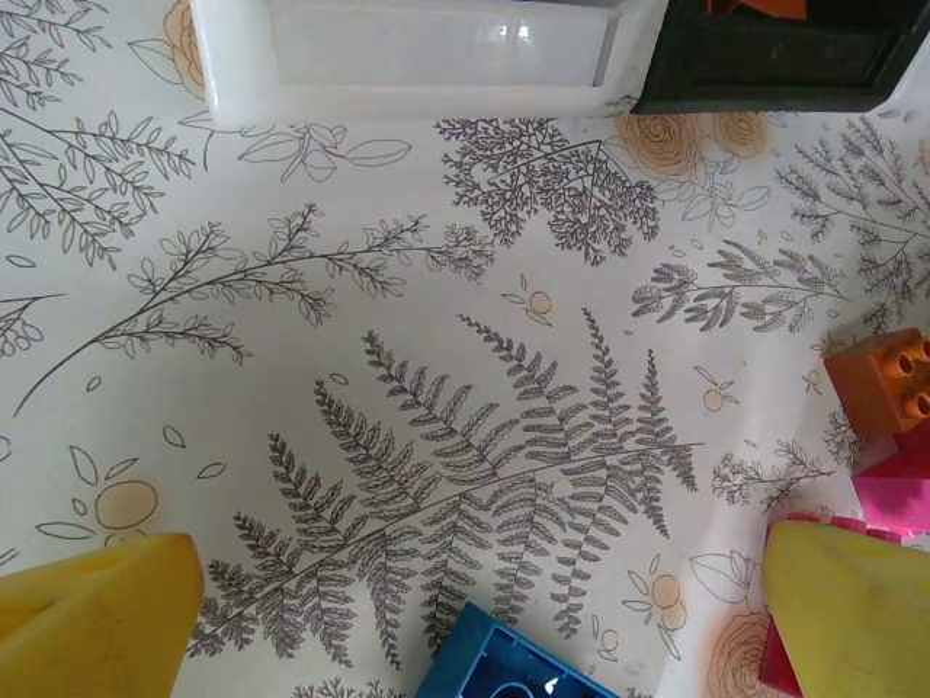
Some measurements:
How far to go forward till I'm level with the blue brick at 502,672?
Approximately 20 mm.
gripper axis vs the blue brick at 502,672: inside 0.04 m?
No.
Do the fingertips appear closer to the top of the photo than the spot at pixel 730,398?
No.
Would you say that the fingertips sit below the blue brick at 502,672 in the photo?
No.
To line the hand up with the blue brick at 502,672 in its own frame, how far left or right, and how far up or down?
6 mm right, then 59 mm down.
